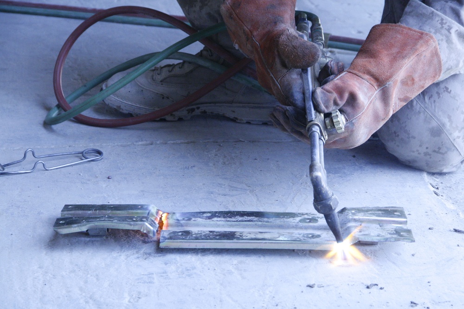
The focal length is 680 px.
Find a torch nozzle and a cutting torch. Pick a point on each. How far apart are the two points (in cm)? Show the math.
Torch nozzle: pixel (334, 225), depth ≈ 94.2 cm
Cutting torch: pixel (318, 125), depth ≈ 93.6 cm
Gap across the image ≈ 14.2 cm
Depth gap = 94.2 − 93.6 = 0.6 cm
Total distance = √(gap across the image² + depth gap²) = √(14.2² + 0.6²) = 14.2 cm
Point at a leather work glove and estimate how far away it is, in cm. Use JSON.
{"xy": [373, 85], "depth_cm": 100.6}
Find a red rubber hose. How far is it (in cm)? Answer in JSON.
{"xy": [156, 113], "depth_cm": 134.6}
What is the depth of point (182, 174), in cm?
118.0
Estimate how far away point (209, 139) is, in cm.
131.4
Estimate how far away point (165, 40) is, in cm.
179.9
